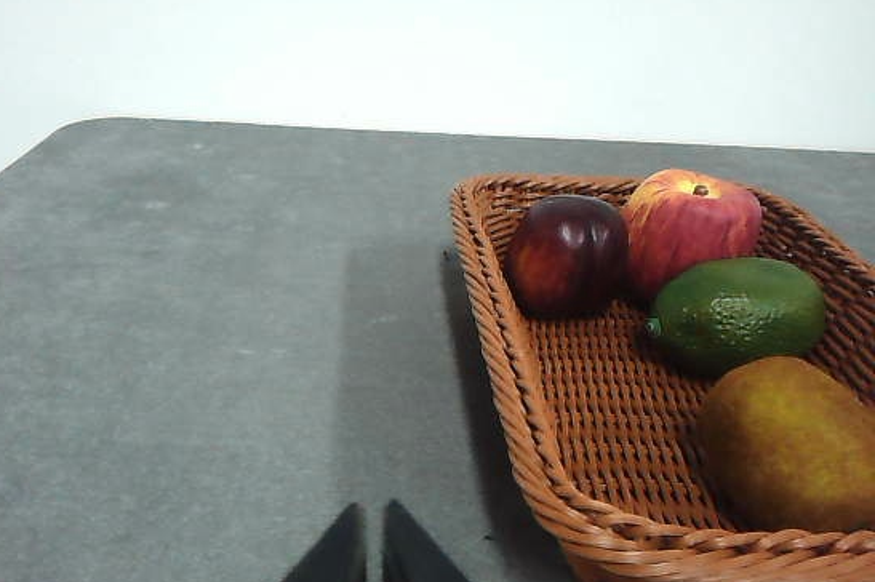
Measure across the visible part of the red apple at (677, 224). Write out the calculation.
Physical size ≈ 6.7 cm
Opposite edges: (629, 246), (752, 192)
Size in the image = √((752 - 629)² + (246 - 192)²) = 134 px
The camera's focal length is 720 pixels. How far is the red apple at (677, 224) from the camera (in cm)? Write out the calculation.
Distance from the camera = focal length × physical size / size in the image = 720 × 6.7 / 134 = 36.0 cm
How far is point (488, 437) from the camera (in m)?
0.321
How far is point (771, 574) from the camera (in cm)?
19.3
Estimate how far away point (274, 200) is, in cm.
54.5
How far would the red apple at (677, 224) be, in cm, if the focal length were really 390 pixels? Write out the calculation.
Distance from the camera = focal length × physical size / size in the image = 390 × 6.7 / 134 = 19.5 cm
